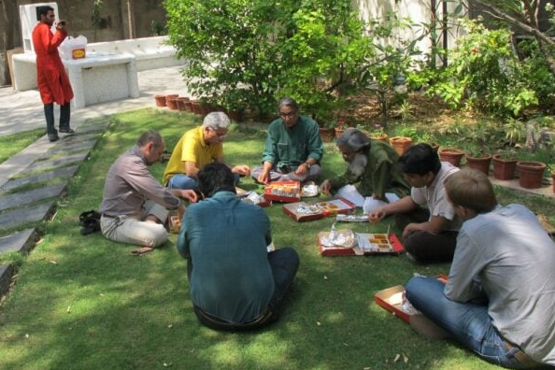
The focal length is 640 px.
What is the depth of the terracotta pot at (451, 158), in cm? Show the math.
Opposite edges: (438, 151), (462, 159)
True span ≈ 24.6 cm
Apparent span = √((462 - 438)² + (159 - 151)²) = 25 px
Depth = focal length × true span / apparent span = 640 × 24.6 / 25 = 629.8 cm
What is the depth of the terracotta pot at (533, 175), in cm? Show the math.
Opposite edges: (516, 167), (546, 167)
True span ≈ 25.7 cm
Apparent span = 546 - 516 = 30 px
Depth = focal length × true span / apparent span = 640 × 25.7 / 30 = 548.3 cm
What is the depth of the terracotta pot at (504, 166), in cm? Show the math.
Opposite edges: (504, 156), (504, 180)
True span ≈ 21.7 cm
Apparent span = 180 - 156 = 24 px
Depth = focal length × true span / apparent span = 640 × 21.7 / 24 = 578.7 cm
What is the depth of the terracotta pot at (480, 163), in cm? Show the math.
Opposite edges: (466, 164), (490, 164)
True span ≈ 22.7 cm
Apparent span = 490 - 466 = 24 px
Depth = focal length × true span / apparent span = 640 × 22.7 / 24 = 605.3 cm
